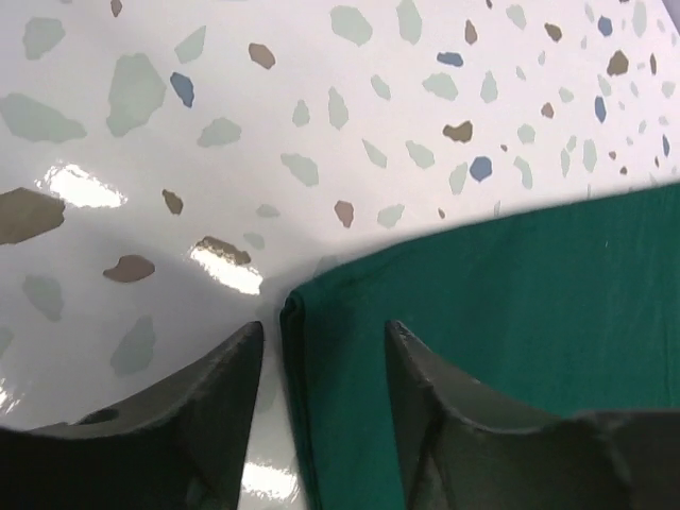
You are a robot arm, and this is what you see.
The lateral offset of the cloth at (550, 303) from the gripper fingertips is five inches to the right.
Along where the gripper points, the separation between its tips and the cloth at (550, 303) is two inches.
